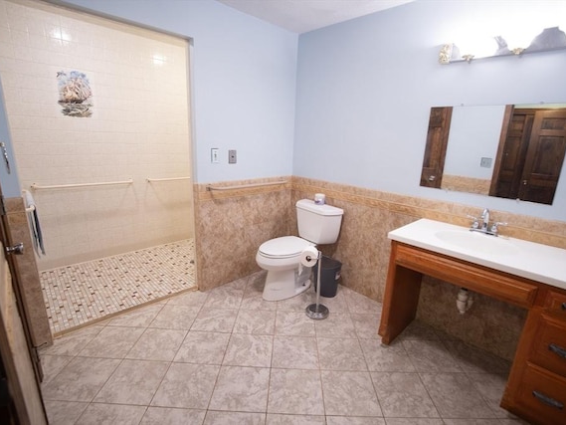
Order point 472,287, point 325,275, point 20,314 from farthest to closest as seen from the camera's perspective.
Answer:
point 325,275
point 472,287
point 20,314

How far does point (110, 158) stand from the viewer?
306 centimetres

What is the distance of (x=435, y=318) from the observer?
2.13 meters

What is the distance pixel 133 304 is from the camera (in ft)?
7.73

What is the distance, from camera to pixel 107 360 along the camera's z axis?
178cm

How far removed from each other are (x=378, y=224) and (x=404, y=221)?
22cm

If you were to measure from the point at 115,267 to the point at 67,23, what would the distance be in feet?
7.53

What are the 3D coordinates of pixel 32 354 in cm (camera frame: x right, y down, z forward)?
(-114, 65, 134)

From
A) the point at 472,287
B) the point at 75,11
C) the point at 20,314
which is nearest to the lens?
the point at 20,314

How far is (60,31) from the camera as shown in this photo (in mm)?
2562

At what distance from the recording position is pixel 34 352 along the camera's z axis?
142 cm

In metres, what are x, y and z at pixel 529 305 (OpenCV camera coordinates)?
(1.17, 0.44, 1.30)

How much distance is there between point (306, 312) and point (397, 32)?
2239mm

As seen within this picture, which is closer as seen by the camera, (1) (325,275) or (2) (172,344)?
(2) (172,344)

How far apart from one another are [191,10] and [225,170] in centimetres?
117

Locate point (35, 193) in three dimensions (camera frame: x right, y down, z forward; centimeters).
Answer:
(-230, -18, 273)

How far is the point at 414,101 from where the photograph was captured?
6.63ft

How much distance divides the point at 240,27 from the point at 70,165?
209 cm

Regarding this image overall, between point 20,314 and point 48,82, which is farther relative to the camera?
point 48,82

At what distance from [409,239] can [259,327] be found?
4.11ft

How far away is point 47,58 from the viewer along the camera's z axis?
254 centimetres

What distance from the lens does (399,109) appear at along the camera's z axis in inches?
83.0

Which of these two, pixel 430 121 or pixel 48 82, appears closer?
pixel 430 121
